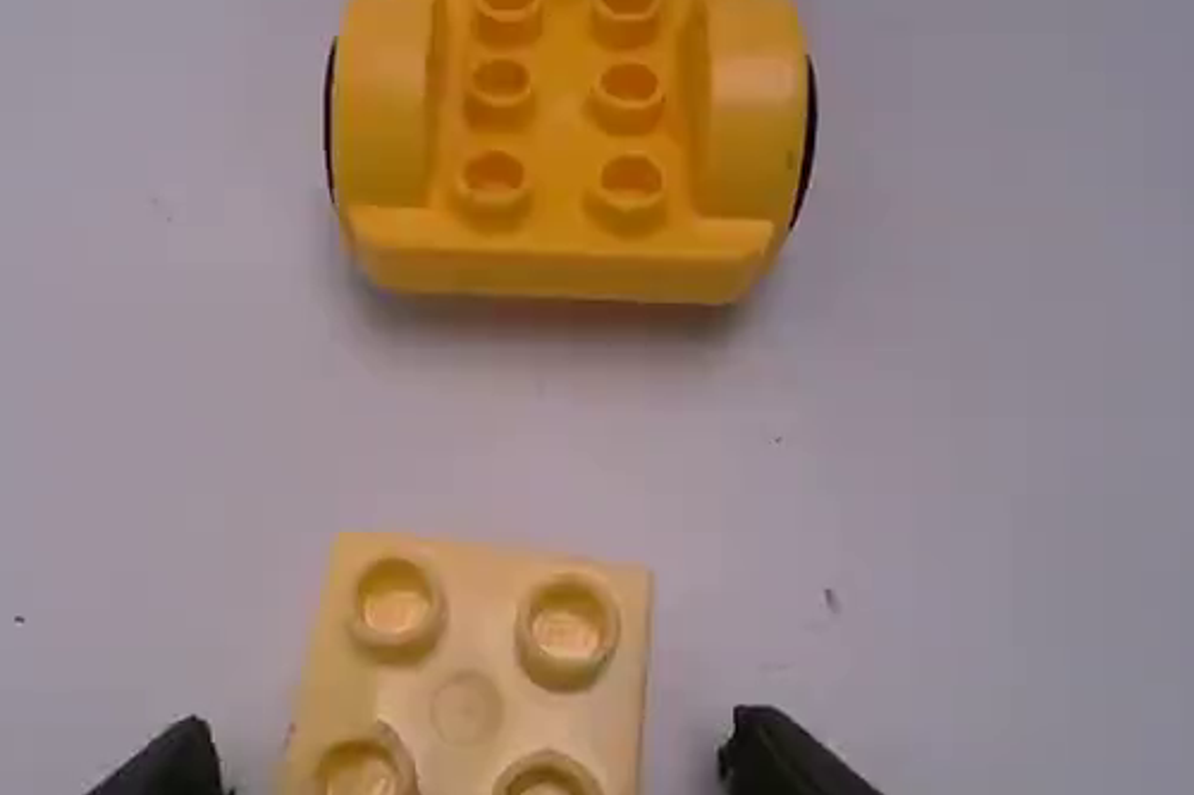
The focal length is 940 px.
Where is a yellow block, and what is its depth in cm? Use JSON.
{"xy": [540, 142], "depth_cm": 11.6}
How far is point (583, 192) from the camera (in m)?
0.113
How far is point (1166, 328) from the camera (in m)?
0.126
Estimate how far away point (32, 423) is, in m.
0.123
